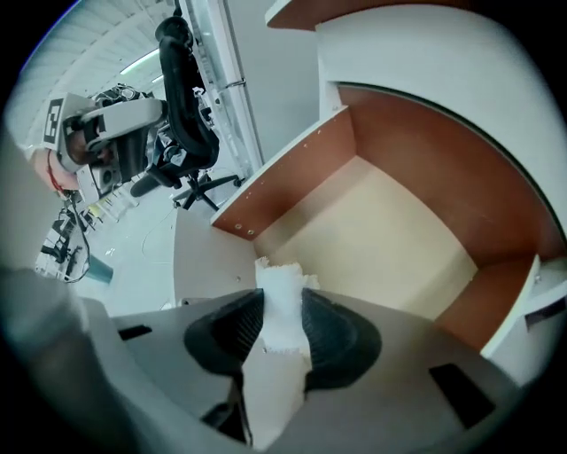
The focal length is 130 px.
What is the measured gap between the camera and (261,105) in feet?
1.253

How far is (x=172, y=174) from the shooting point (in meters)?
0.551

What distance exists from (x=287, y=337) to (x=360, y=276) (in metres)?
0.122

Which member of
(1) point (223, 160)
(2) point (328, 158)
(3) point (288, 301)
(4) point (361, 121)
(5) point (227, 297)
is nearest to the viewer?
(5) point (227, 297)

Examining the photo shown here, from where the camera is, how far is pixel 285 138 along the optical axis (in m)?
0.524

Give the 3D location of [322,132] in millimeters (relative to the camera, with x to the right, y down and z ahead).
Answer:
(54, -128, 161)

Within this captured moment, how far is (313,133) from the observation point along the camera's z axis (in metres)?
0.159

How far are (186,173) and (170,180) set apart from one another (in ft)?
0.310

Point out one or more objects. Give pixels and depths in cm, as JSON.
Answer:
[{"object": "open drawer", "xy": [380, 231], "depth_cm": 16.4}]

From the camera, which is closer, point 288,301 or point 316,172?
point 288,301

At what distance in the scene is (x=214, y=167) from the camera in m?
1.314

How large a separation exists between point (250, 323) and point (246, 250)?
0.162 metres

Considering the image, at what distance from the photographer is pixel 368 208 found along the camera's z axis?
0.599 ft

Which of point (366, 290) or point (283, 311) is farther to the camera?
point (366, 290)

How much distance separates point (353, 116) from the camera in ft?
0.490

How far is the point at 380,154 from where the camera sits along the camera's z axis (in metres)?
0.165

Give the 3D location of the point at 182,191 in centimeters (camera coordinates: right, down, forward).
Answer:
(-94.4, -31.5, 106.1)

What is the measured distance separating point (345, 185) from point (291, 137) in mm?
456
